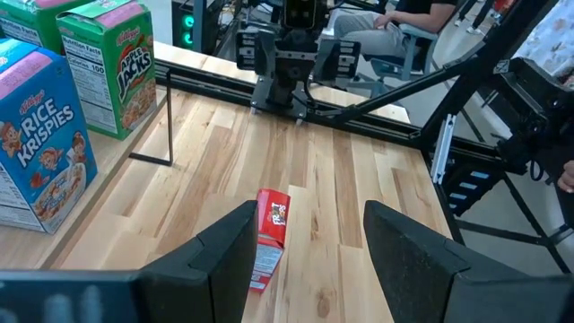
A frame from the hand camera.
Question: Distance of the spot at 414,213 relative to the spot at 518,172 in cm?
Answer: 40.6 centimeters.

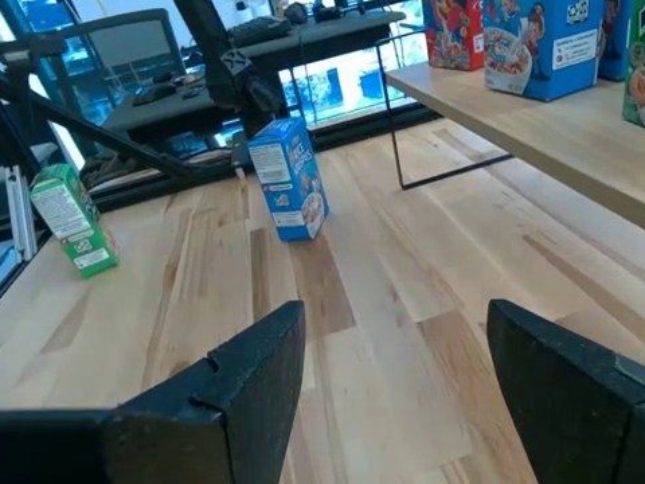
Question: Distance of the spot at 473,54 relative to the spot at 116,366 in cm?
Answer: 43.1 centimeters.

